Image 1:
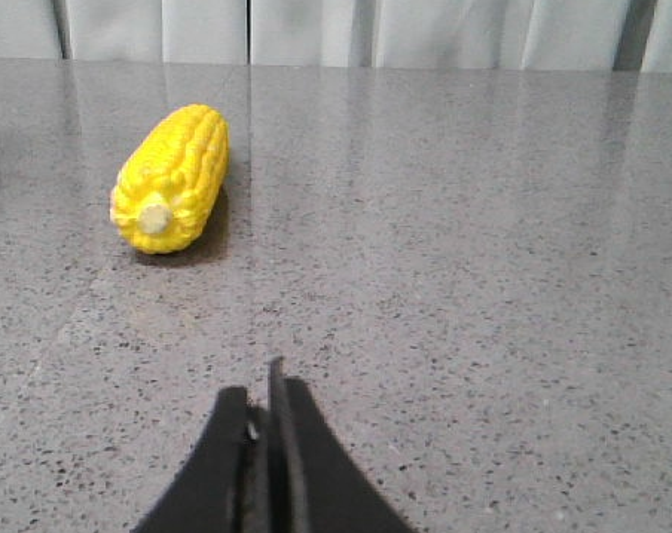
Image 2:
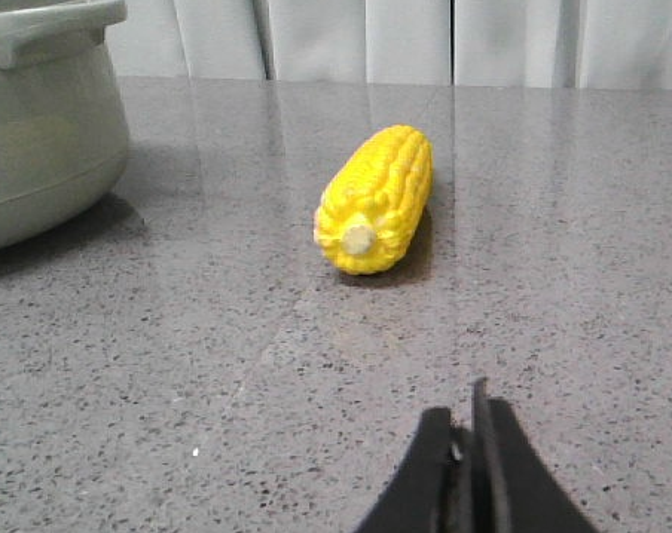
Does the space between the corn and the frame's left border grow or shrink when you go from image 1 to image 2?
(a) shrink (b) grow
b

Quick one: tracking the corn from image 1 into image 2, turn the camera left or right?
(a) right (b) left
a

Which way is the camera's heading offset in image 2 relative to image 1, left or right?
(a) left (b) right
a

